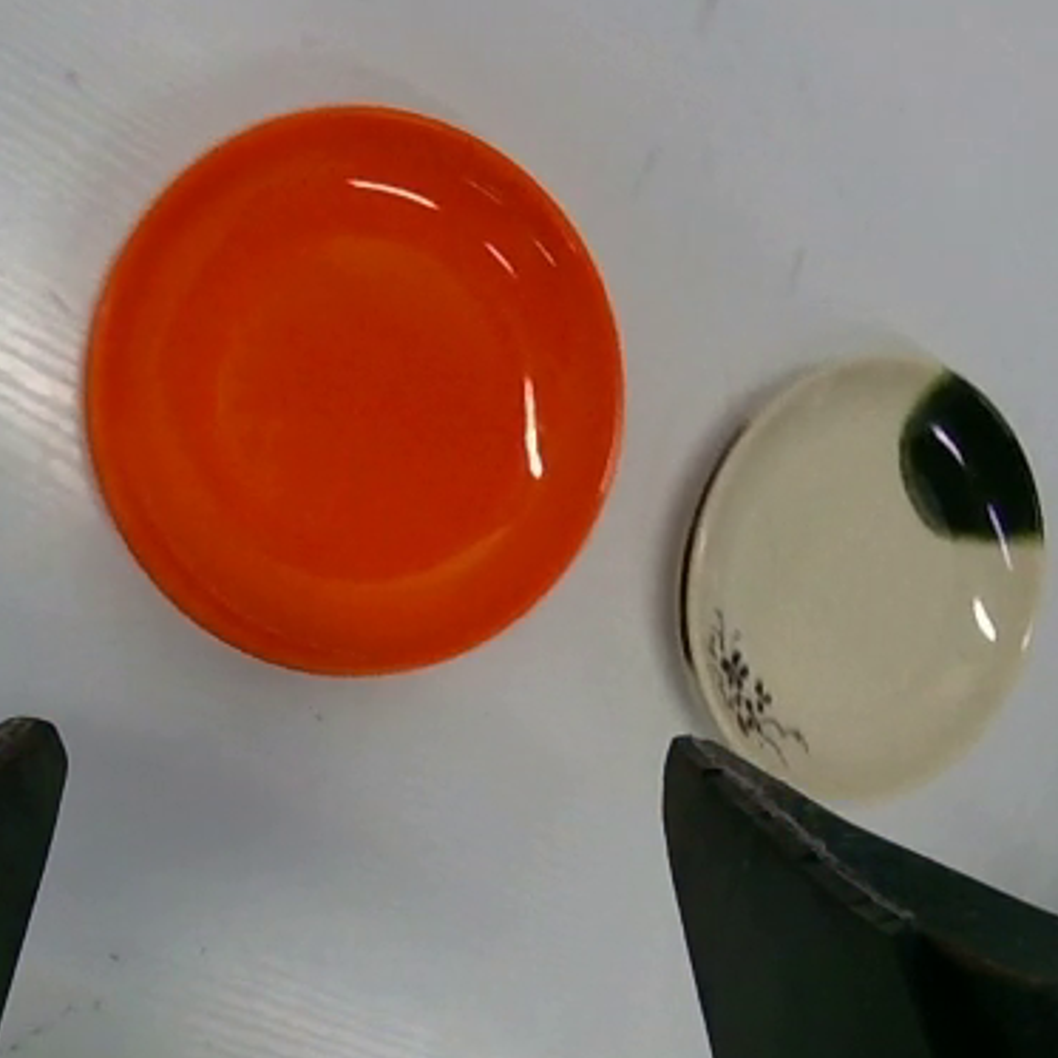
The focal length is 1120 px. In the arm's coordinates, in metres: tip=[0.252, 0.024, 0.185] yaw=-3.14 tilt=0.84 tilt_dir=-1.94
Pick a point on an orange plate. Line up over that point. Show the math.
Orange plate: at (350, 390)
Where the gripper would land: (149, 622)
Error right in the image ≈ 0.055 m
Error up in the image ≈ 0.065 m
Image right, in the arm's axes = (cos(yaw), sin(yaw)) = (cos(-3.14), sin(-3.14)) = (-1.000, -0.002)
Image up, in the arm's axes = (-sin(yaw), cos(yaw)) = (0.002, -1.000)
Move = error right × image right + error up × image up = 0.055 × (-1.000, -0.002) + 0.065 × (0.002, -1.000) = (-0.055, -0.065) m
Goal = tip + move = (0.252, 0.024) + (-0.055, -0.065) = (0.197, -0.041) m
Length of the move = √((-0.055)² + (-0.065)²) = 0.085 m
Lined up already (within 0.02 m)? 0.085 ≥ 0.02, so no
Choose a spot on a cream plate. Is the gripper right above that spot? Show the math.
Cream plate: at (869, 577)
Where the gripper would land: (149, 622)
Error right in the image ≈ 0.247 m
Error up in the image ≈ 0.010 m
Image right, in the arm's axes = (cos(yaw), sin(yaw)) = (cos(-3.14), sin(-3.14)) = (-1.000, -0.002)
Image up, in the arm's axes = (-sin(yaw), cos(yaw)) = (0.002, -1.000)
Move = error right × image right + error up × image up = 0.247 × (-1.000, -0.002) + 0.010 × (0.002, -1.000) = (-0.247, -0.010) m
Goal = tip + move = (0.252, 0.024) + (-0.247, -0.010) = (0.005, 0.014) m
Length of the move = √((-0.247)² + (-0.010)²) = 0.247 m
Lined up (within 0.02 m)? 0.247 ≥ 0.02, so no
